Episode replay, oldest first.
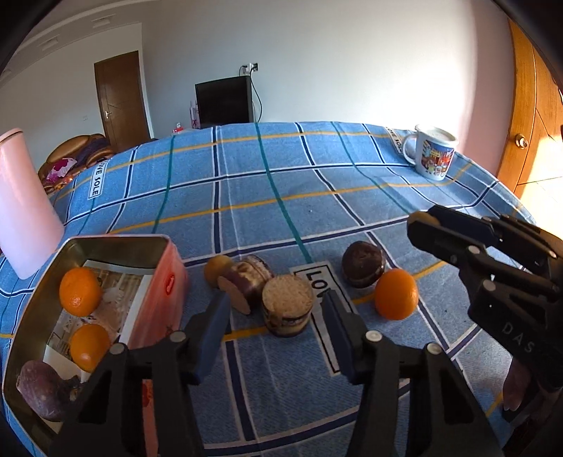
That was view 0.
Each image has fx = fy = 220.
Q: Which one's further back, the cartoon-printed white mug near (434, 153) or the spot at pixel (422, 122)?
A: The spot at pixel (422, 122) is deeper.
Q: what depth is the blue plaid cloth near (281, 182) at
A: I'd say 29.7 centimetres.
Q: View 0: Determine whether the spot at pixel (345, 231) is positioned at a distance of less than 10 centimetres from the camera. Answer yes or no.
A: No
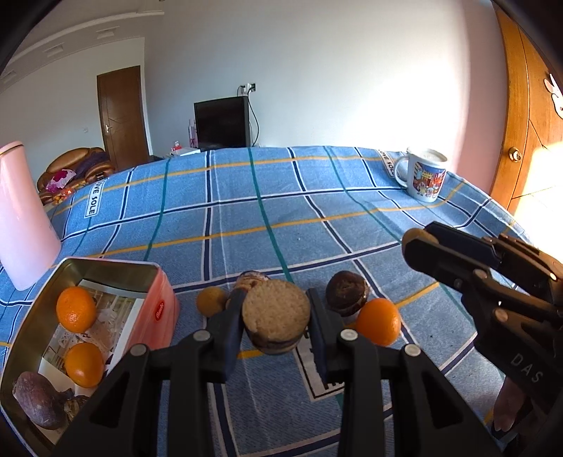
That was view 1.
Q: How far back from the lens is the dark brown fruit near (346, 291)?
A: The dark brown fruit near (346, 291) sits about 16.2 centimetres away.
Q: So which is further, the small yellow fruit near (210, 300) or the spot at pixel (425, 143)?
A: The spot at pixel (425, 143), I'd say.
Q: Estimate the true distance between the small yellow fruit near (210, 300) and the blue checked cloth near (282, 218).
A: About 16.4 centimetres apart.
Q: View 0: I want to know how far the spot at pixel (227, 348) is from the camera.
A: Roughly 12.9 centimetres from the viewpoint.
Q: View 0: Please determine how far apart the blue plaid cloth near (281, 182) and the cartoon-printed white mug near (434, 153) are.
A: Roughly 30.4 centimetres in a straight line.
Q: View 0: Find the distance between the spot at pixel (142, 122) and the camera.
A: Roughly 310.1 centimetres.
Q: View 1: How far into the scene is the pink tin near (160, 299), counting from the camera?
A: I'd say 13.9 centimetres.
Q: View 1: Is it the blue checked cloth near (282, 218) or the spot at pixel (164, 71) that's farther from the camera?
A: My answer is the spot at pixel (164, 71).
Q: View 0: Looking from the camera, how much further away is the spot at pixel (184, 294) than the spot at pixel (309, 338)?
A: Depth difference is 2.0 centimetres.
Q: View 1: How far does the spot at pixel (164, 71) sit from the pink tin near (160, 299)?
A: My estimate is 349.7 centimetres.
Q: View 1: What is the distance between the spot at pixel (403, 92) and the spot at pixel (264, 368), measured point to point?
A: I get 125.0 centimetres.
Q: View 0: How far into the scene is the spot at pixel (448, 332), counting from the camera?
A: It's 12.3 centimetres away.
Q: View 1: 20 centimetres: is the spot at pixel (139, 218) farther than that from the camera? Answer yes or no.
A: Yes
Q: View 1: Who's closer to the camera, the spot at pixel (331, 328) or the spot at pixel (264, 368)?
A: The spot at pixel (331, 328) sits closer.
